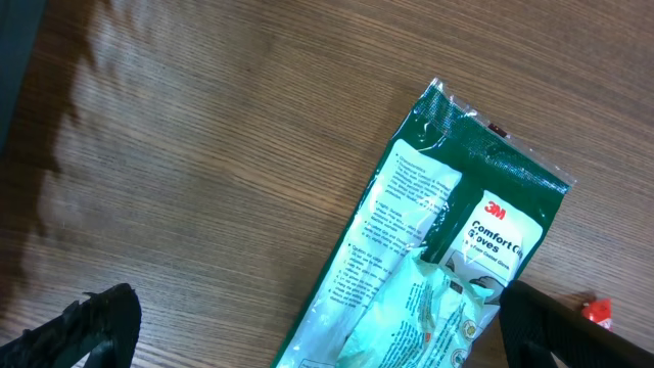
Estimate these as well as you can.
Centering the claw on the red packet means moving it 21.3 cm to the right and 13.2 cm down.
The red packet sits 26.0 cm from the camera.
